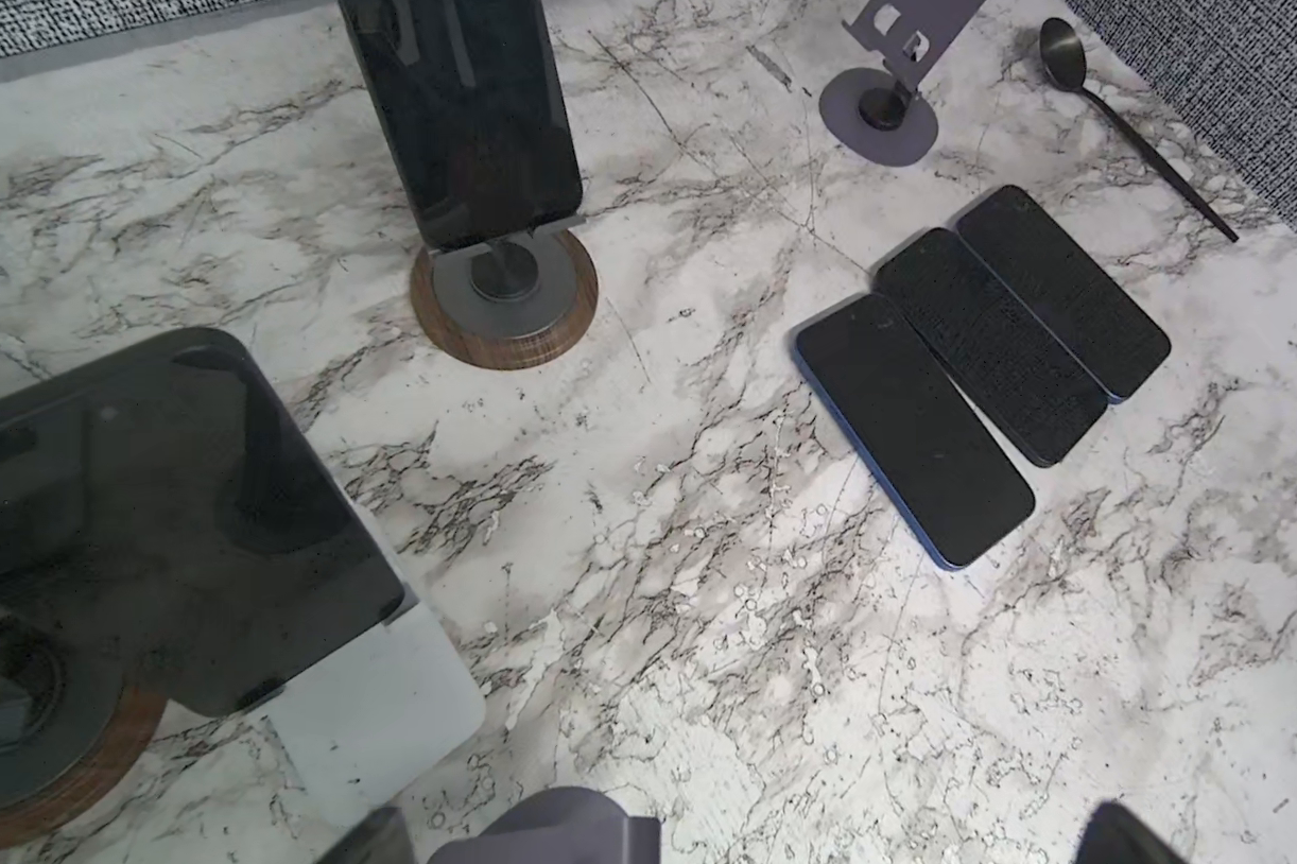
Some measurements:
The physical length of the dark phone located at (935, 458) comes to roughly 14.6 cm.
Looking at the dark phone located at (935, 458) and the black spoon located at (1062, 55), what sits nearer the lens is the dark phone.
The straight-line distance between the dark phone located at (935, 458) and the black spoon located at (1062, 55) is 35.1 cm.
